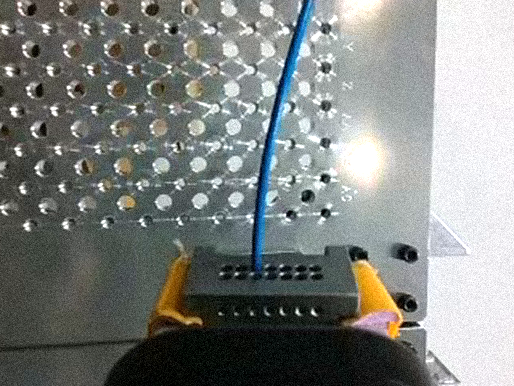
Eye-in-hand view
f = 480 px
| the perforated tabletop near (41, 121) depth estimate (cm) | 25 |
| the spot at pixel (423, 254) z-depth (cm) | 28 |
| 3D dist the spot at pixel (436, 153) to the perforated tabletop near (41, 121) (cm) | 22 |
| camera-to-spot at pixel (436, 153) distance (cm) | 29 |
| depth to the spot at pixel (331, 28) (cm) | 26 |
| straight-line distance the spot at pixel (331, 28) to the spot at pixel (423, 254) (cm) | 14 |
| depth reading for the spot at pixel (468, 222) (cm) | 30 |
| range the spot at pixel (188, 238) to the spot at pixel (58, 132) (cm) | 9 |
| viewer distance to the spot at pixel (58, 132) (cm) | 26 |
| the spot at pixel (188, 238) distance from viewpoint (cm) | 27 |
